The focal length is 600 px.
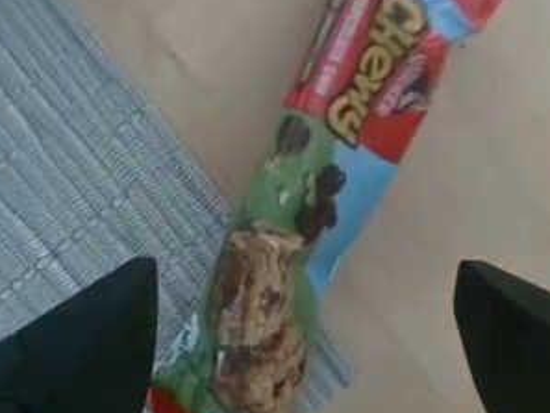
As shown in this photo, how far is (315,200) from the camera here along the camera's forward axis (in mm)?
126

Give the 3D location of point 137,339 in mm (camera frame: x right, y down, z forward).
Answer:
(-22, 21, 96)

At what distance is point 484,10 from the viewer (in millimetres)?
126

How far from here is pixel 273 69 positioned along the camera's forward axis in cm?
15.0

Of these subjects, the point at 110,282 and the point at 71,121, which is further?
the point at 71,121

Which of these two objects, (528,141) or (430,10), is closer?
(430,10)

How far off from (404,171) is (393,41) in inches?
1.65

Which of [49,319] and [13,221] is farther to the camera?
[13,221]

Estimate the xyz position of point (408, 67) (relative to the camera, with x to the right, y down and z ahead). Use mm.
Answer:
(27, -29, 125)

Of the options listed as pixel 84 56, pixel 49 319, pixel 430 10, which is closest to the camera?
pixel 49 319

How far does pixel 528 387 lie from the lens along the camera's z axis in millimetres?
85

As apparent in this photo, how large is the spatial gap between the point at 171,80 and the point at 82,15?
0.027 m

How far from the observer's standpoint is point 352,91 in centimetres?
12.4

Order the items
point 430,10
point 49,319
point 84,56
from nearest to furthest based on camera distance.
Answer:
point 49,319
point 430,10
point 84,56

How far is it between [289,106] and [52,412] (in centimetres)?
8.0

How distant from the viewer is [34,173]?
0.146 m

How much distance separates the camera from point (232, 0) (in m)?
0.147

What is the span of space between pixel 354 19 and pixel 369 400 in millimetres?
99

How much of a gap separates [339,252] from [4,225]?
0.083 meters

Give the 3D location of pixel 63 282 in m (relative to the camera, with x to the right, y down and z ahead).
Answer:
(-0.054, 0.019, 0.151)

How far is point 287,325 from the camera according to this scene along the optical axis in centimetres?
12.9

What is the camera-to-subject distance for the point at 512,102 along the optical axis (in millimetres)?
156

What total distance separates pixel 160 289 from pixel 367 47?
0.257 feet
